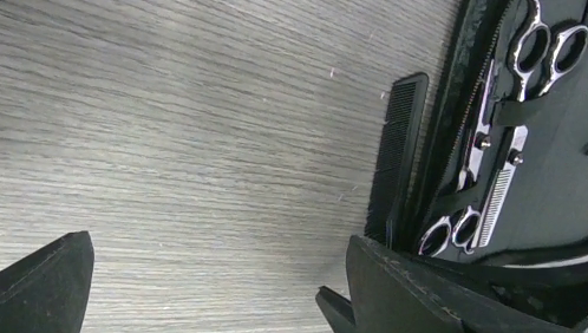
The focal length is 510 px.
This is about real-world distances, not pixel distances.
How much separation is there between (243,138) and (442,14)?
0.106 meters

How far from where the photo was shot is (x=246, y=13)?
0.603 feet

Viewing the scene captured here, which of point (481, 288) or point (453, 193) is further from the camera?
point (453, 193)

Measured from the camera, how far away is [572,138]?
1.113 feet

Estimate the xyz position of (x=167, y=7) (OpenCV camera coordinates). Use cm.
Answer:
(-4.2, -5.2, 16.6)

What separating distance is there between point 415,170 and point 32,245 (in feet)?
0.643

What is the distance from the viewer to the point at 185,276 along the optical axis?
23.1cm

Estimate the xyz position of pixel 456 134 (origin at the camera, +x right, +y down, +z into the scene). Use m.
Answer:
(0.079, -0.016, 0.267)

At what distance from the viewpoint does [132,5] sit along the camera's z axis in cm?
15.9

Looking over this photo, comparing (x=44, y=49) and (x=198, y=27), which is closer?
(x=44, y=49)

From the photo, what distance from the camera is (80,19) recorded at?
15.2 centimetres

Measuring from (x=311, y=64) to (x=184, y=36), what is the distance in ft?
0.189

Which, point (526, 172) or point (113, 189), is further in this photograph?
point (526, 172)

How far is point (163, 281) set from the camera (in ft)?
0.737

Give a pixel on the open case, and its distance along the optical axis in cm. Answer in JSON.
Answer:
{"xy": [553, 196], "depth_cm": 36.6}

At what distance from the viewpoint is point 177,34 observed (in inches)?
6.80

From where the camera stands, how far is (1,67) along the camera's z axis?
14.5cm

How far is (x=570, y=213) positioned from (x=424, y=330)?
0.328m
